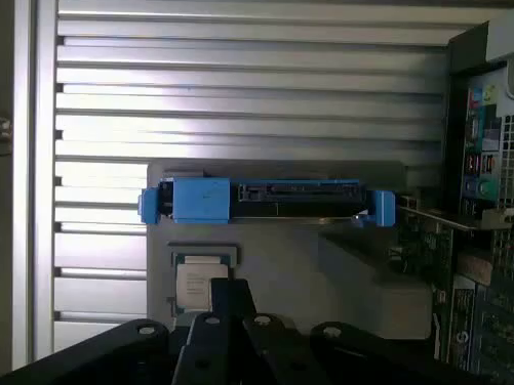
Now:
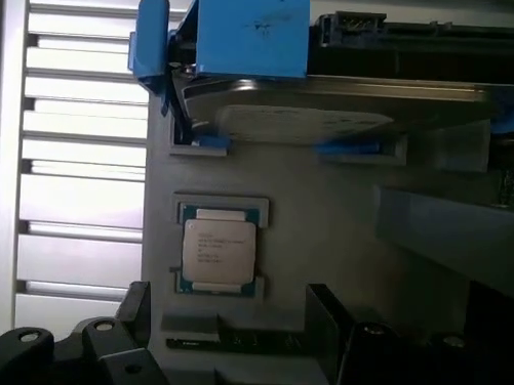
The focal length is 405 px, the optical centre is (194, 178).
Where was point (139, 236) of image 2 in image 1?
[144, 275]
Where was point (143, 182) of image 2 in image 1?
[145, 236]
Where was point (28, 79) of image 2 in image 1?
[57, 162]
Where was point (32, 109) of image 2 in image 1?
[61, 184]
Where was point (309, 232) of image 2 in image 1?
[268, 268]
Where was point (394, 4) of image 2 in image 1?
[324, 99]
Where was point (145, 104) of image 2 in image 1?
[144, 179]
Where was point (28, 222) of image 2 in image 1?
[60, 268]
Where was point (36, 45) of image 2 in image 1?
[62, 137]
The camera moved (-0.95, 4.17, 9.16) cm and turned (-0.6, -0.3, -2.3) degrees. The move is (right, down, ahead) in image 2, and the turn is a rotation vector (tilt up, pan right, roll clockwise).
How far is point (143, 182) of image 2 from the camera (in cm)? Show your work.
In image 1: (145, 236)
Lens distortion: small
With the camera's turn undone = (145, 236) rotated by (0.6, 0.3, 2.3) degrees = (145, 230)
Parallax in y = 230 - 182 = 48 px
Pixels from centre = 230 - 178 = 52 px
Depth = (focal length * move down - pixels from centre * move ahead) / parallax = (405 * 4.17 - 52 * 9.16) / 48 = (1688.85 - 476.32) / 48 = 1212.53 / 48 = 25.3 cm
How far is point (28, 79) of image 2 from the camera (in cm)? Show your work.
In image 1: (57, 162)
Lens distortion: small
With the camera's turn undone = (57, 162) rotated by (0.6, 0.3, 2.3) degrees = (60, 152)
Parallax in y = 152 - 79 = 73 px
Pixels from centre = 152 - 178 = -26 px
Depth = (focal length * move down - pixels from centre * move ahead) / parallax = (405 * 4.17 - (-26) * 9.16) / 73 = (1688.85 - (-238.16)) / 73 = 1927.01 / 73 = 26.4 cm
